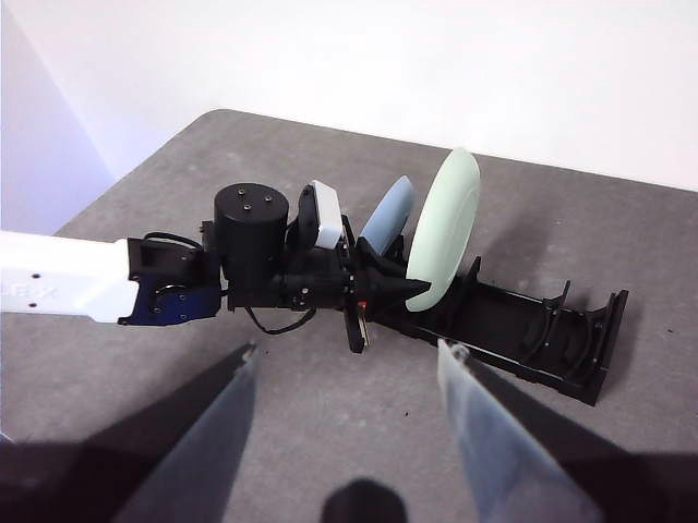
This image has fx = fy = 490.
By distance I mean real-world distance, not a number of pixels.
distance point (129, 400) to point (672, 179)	0.88 meters
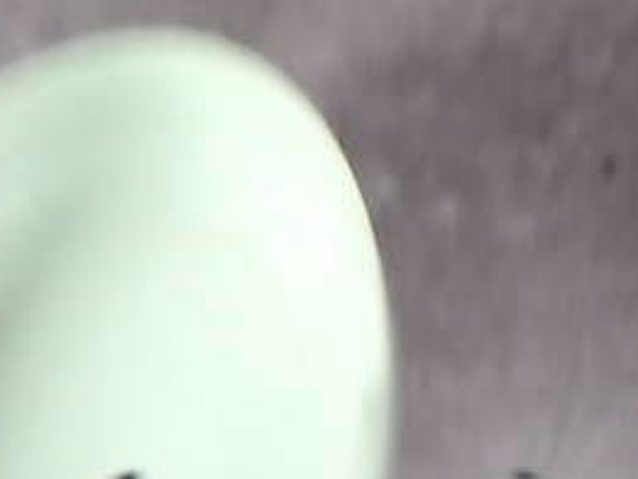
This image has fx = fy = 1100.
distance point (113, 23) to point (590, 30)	0.18 meters
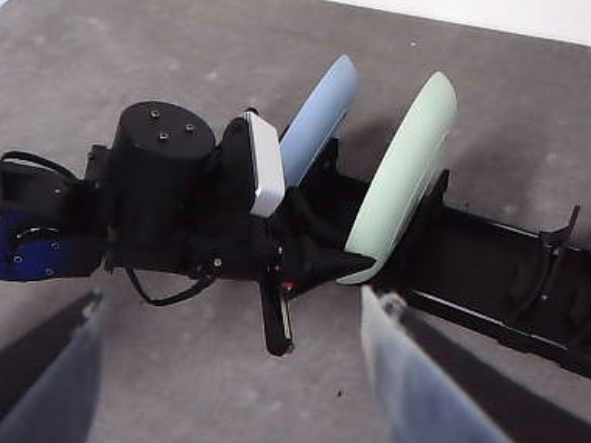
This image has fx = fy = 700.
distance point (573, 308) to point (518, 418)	0.57 meters
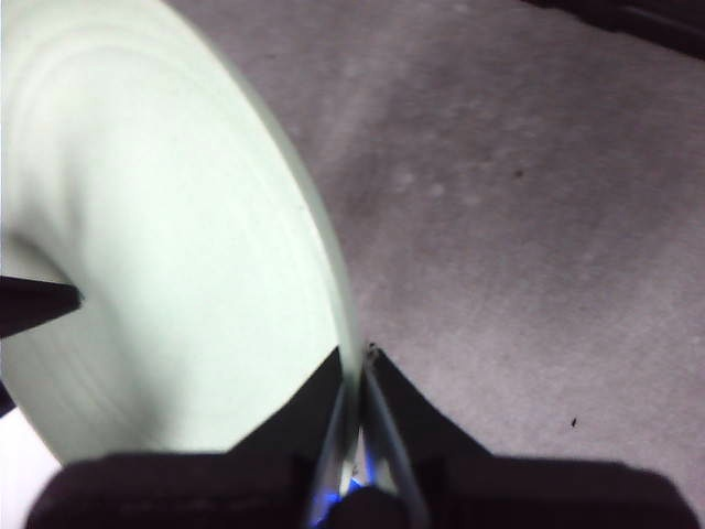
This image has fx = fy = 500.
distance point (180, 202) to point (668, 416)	0.31 meters
